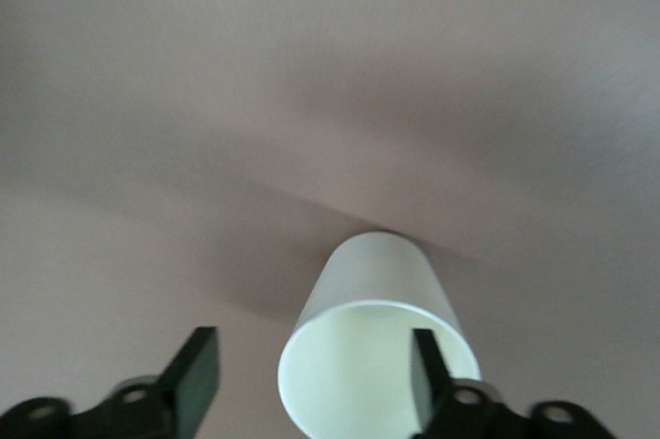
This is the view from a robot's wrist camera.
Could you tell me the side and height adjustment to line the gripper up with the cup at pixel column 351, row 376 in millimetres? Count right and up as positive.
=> 14, -30
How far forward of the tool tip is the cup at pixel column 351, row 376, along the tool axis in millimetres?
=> 50
